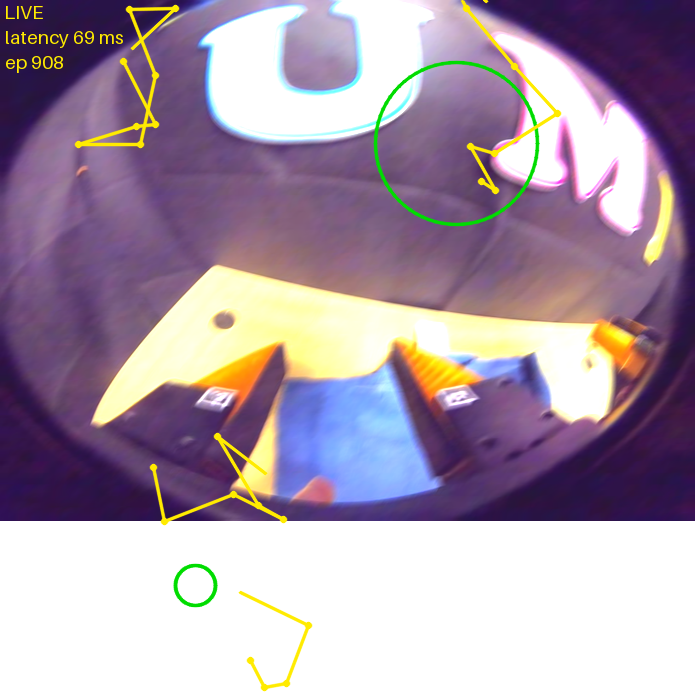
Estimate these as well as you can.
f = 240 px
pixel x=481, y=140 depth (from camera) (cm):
23
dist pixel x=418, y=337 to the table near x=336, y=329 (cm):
16
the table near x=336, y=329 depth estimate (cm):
43
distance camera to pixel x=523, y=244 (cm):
30
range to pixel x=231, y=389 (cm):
8
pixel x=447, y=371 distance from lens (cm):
10
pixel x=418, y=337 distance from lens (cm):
41
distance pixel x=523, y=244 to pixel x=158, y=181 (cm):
76
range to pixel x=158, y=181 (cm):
38
